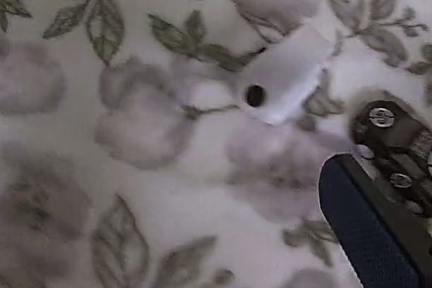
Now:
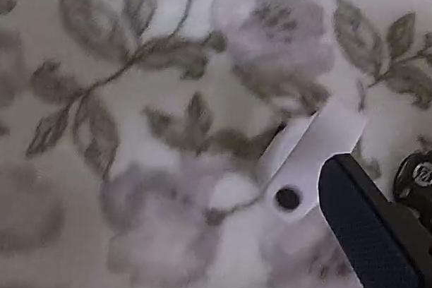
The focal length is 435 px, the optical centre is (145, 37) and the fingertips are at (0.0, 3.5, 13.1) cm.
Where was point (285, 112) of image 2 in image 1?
[268, 40]
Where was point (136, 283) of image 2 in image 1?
[115, 156]
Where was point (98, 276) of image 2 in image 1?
[84, 145]
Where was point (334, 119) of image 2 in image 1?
[310, 55]
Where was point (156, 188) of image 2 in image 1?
[147, 80]
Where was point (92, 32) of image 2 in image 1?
out of view
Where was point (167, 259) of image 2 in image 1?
[146, 141]
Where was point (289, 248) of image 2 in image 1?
[252, 154]
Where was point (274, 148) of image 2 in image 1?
[254, 66]
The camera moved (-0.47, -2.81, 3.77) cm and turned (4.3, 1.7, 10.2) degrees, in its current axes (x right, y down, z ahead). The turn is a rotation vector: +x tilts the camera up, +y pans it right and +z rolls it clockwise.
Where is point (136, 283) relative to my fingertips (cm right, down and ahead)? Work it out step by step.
In image 1: (115, 156)
Lens distortion: too large to triangulate
Depth ≈ 16.0 cm
Right of the camera ≈ -0.4 cm
Down from the camera ≈ 10.2 cm
From the fingertips = (right, down, depth) - fingertips = (-0.4, 10.2, 16.0) - (0.0, 3.5, 13.1) = (-0.4, 6.7, 2.9) cm
Between the fingers? no
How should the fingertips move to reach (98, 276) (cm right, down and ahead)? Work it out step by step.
In image 1: (84, 145)
Lens distortion: too large to triangulate
Depth ≈ 16.3 cm
Right of the camera ≈ -2.0 cm
Down from the camera ≈ 10.1 cm
From the fingertips = (right, down, depth) - fingertips = (-2.0, 10.1, 16.3) - (0.0, 3.5, 13.1) = (-2.0, 6.6, 3.2) cm
Between the fingers? no
